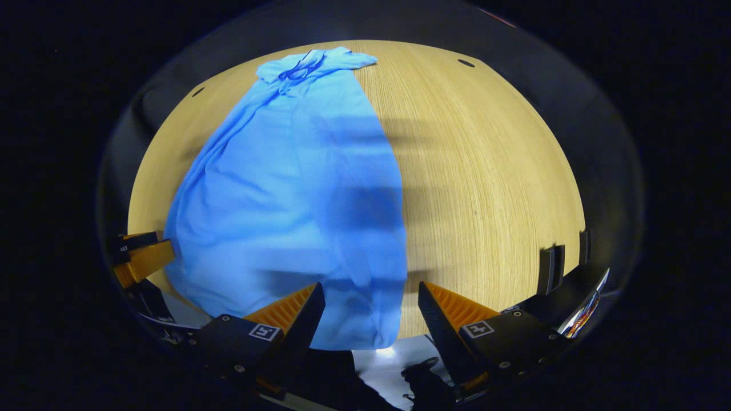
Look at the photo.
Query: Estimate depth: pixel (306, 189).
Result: 158 mm
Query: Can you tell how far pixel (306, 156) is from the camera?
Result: 167 mm
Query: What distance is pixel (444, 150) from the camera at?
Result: 181 mm
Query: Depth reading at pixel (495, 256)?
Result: 149 mm
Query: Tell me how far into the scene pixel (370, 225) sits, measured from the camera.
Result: 153 mm
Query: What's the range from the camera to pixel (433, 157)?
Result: 178 mm
